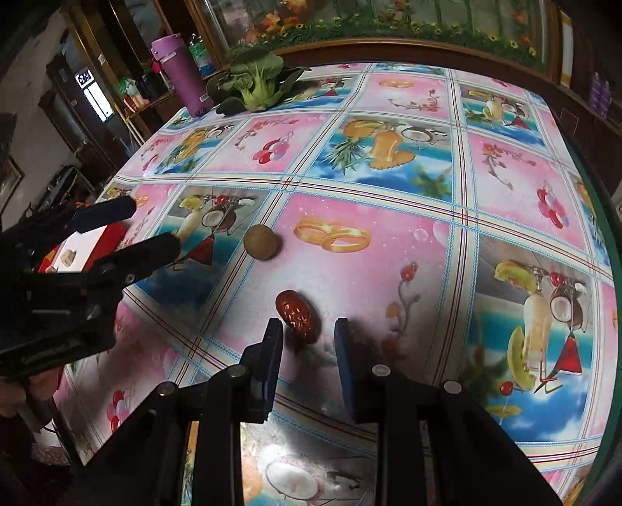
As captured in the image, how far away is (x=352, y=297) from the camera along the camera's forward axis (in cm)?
13.1

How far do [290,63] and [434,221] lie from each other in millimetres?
1186

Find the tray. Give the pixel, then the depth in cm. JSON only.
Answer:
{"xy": [116, 234], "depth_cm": 22.2}

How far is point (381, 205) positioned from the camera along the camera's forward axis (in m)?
0.158

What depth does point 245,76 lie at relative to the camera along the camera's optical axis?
0.252 metres

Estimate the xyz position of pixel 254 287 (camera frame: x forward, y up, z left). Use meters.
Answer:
(0.149, -0.015, 0.034)

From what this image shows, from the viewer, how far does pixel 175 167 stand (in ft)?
0.922

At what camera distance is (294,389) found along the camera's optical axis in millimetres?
112

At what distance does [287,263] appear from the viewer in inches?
5.99

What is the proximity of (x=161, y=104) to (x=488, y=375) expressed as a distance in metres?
1.840

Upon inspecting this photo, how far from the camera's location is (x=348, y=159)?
0.191 metres

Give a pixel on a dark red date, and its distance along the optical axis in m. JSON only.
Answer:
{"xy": [297, 315], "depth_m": 0.123}

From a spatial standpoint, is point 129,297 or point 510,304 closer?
point 510,304

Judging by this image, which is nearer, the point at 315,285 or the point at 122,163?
the point at 315,285

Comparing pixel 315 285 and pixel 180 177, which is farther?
pixel 180 177

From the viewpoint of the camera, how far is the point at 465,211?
0.140 metres

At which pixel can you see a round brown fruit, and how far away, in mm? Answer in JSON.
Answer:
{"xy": [262, 242], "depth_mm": 146}

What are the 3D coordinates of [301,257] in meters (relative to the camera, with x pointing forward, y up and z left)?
(0.152, 0.004, 0.004)

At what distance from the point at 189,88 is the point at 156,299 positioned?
43.7cm

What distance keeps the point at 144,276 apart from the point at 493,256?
0.199 m
